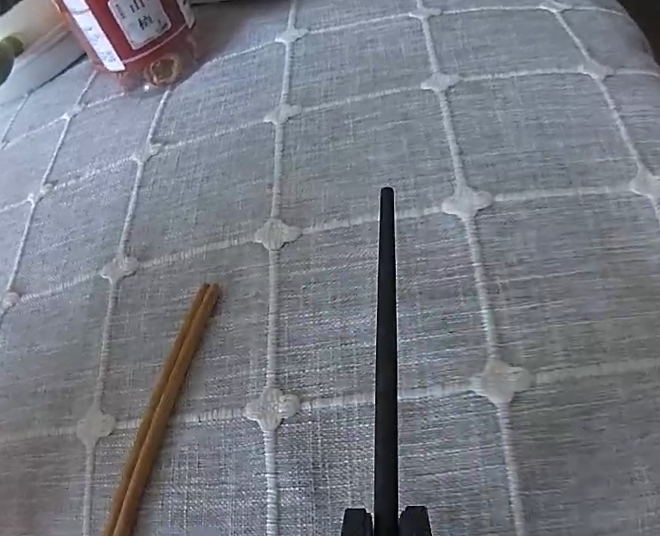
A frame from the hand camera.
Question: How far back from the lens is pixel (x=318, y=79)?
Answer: Its depth is about 9.9 inches.

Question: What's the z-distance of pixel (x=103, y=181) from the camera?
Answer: I'd estimate 10.0 inches.

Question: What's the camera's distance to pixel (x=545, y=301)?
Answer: I'd estimate 6.2 inches.

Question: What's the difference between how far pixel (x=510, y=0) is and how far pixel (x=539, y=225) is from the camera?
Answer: Roughly 3.3 inches.

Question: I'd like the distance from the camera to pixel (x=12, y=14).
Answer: I'd estimate 11.2 inches.

